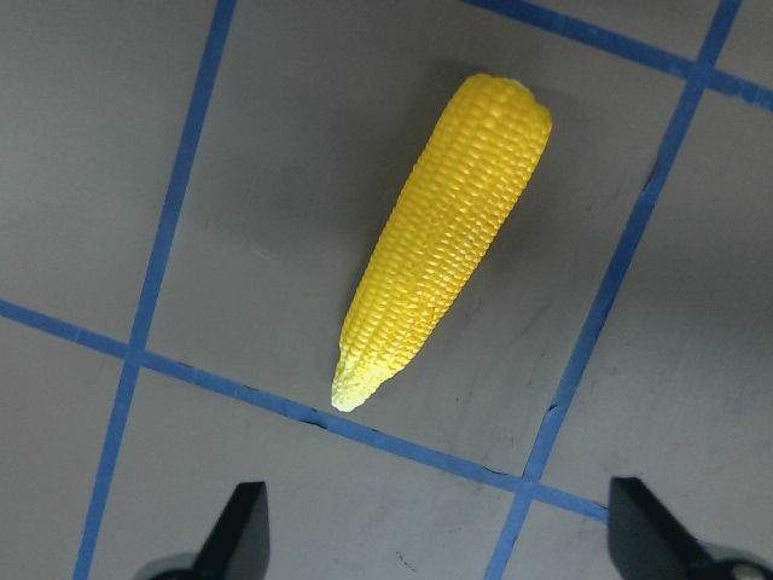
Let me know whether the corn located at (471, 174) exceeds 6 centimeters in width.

no

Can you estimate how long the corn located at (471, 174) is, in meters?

Roughly 0.178 meters at its longest.

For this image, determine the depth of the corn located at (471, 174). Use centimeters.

The camera is 24.8 centimeters from the corn located at (471, 174).

